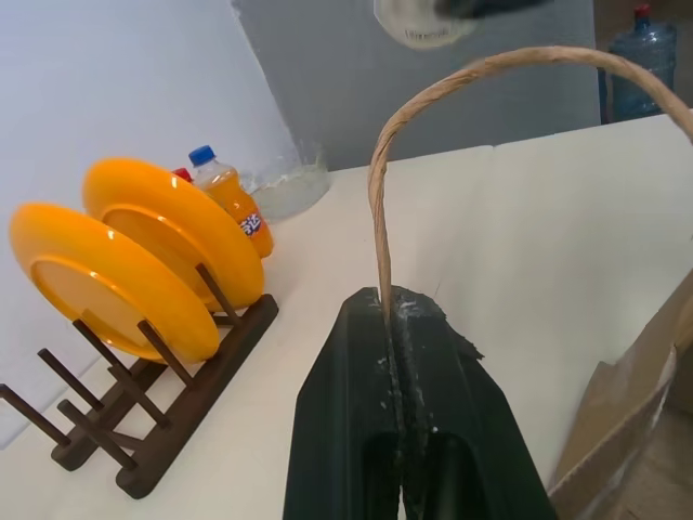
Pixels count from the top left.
Measure the spot at (x=91, y=223) to the handle at pixel (x=442, y=87), straight line. I need it in centimeters. Format: JSON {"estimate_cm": 29.0}
Give the depth of the handle at pixel (x=442, y=87) relative to the camera. I need it in centimeters. Format: JSON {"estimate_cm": 9.3}
depth from camera for the spot at (x=252, y=34)
I need it in centimeters. Format: JSON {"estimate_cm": 82.7}
Tell me the distance between the camera and the spot at (x=91, y=223). I need it in centimeters. Format: JSON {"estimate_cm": 30.1}
